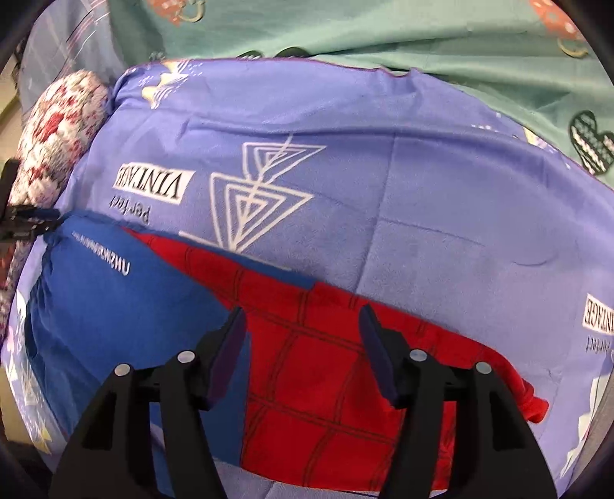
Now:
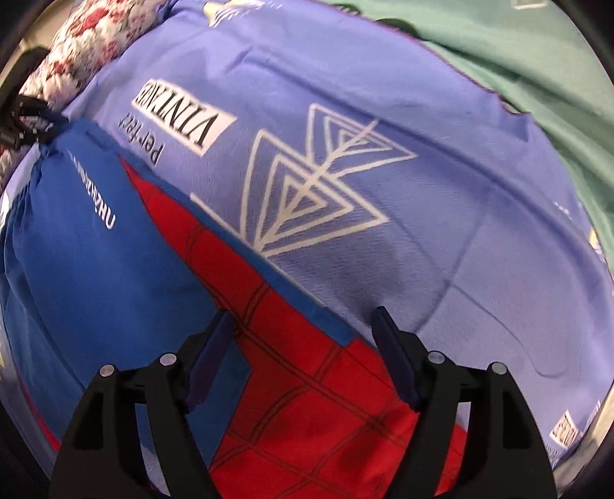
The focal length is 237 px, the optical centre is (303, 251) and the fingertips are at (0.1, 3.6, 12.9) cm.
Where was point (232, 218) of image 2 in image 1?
[211, 236]
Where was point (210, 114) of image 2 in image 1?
[176, 175]
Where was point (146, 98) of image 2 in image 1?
[124, 179]
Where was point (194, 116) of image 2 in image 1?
[165, 180]
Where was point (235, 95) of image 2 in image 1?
[189, 156]
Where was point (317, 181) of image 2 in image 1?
[257, 191]
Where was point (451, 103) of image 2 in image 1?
[347, 95]
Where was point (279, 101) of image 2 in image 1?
[220, 149]
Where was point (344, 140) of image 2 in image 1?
[269, 158]
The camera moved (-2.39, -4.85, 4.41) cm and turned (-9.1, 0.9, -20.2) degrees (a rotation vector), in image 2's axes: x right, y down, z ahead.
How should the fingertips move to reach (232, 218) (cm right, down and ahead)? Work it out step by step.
Match in image 1: (211, 236)
Lens distortion: small
Without the rotation = (211, 236) rotated by (9.1, -0.9, 20.2) degrees = (222, 165)
Disparity in y = 165 - 218 = -53 px
Pixels from centre = 165 - 251 = -86 px
Depth = (focal length * move down - pixels from centre * move ahead) / disparity = (237 * (-4.85) - (-86) * 4.41) / (-53) = (-1149.45 - (-379.26)) / (-53) = -770.19 / (-53) = 14.5 cm
Right of the camera ≈ -4.5 cm
Down from the camera ≈ -2.1 cm
From the fingertips = (right, down, depth) - fingertips = (-4.5, -2.1, 14.5) - (0.1, 3.6, 12.9) = (-4.6, -5.7, 1.6) cm
Between the fingers? no
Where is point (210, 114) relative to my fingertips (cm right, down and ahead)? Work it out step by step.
Match in image 1: (176, 175)
Lens distortion: significant, but it mostly cancels in the depth
Without the rotation = (176, 175) rotated by (9.1, -0.9, 20.2) degrees = (205, 86)
Disparity in y = 86 - 114 = -28 px
Pixels from centre = 86 - 251 = -165 px
Depth = (focal length * move down - pixels from centre * move ahead) / disparity = (237 * (-4.85) - (-165) * 4.41) / (-28) = (-1149.45 - (-727.65)) / (-28) = -421.8 / (-28) = 15.1 cm
Right of the camera ≈ -7.3 cm
Down from the camera ≈ -10.7 cm
From the fingertips = (right, down, depth) - fingertips = (-7.3, -10.7, 15.1) - (0.1, 3.6, 12.9) = (-7.4, -14.3, 2.2) cm
Between the fingers? no
